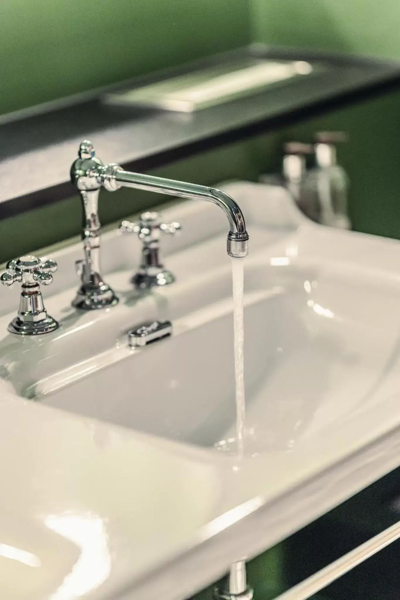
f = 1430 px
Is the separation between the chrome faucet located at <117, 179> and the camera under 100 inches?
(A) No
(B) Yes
B
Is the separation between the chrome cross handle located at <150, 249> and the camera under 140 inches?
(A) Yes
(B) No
A
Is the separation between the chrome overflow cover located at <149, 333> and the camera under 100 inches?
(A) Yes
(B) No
A
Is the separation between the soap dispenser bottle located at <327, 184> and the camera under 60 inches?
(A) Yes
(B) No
B
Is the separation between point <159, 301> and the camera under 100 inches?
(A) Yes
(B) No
A
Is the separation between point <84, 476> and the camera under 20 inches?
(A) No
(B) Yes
A
